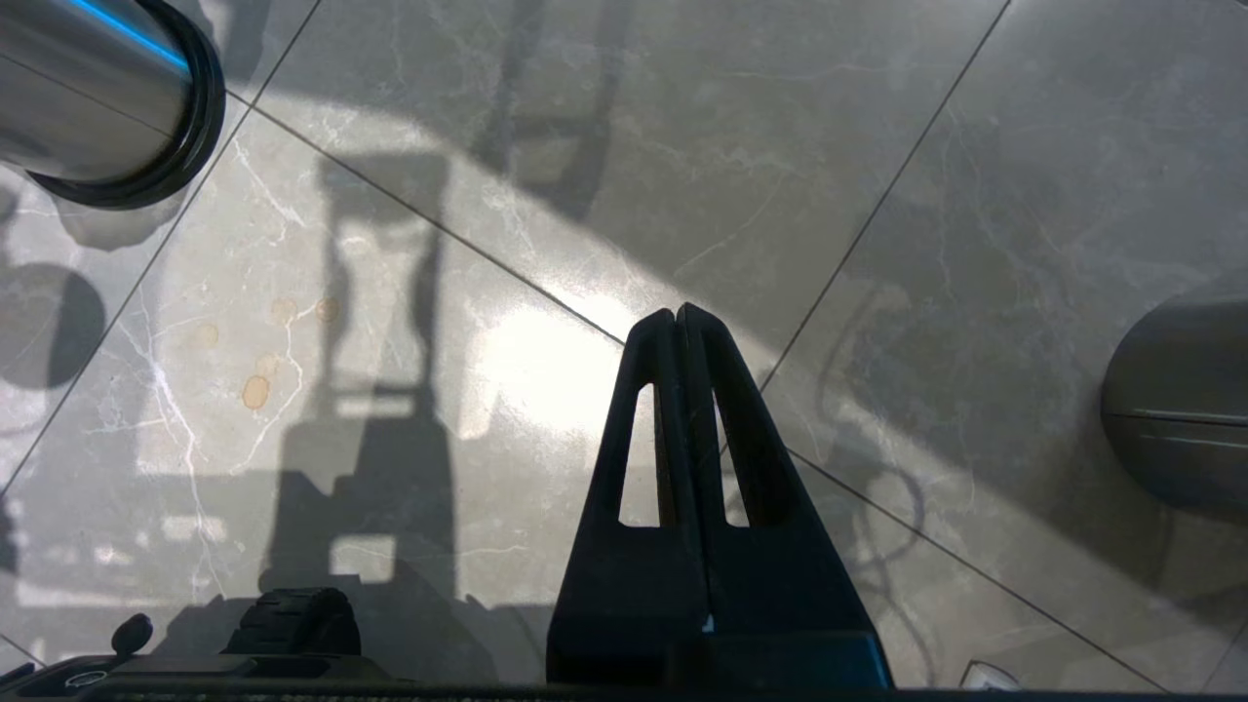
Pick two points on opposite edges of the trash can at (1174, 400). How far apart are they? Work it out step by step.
Actual size ≈ 19.0 cm
Opposite edges: (1174, 298), (1174, 505)
Apparent size = 505 - 298 = 207 px
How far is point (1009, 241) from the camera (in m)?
0.599
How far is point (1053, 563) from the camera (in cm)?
58.9
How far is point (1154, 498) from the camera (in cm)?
58.9
